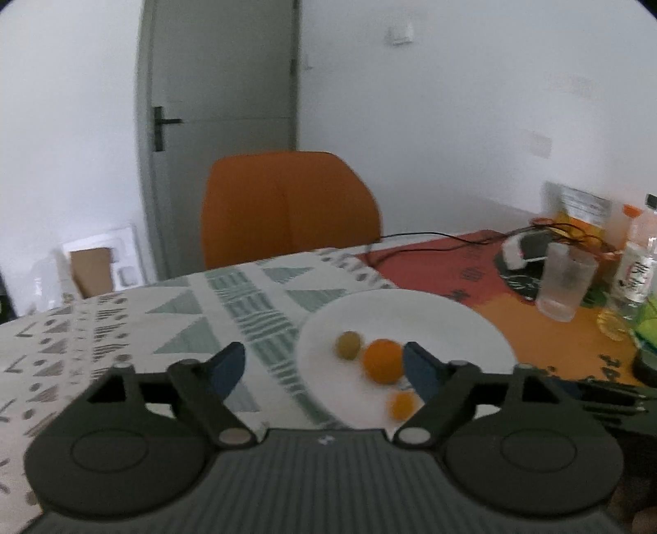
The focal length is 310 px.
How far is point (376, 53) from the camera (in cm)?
94.9
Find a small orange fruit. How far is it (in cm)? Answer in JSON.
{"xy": [382, 356], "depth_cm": 25.5}
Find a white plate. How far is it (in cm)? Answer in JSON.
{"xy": [448, 329], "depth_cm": 31.0}
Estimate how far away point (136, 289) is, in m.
0.401
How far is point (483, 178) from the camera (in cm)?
75.3
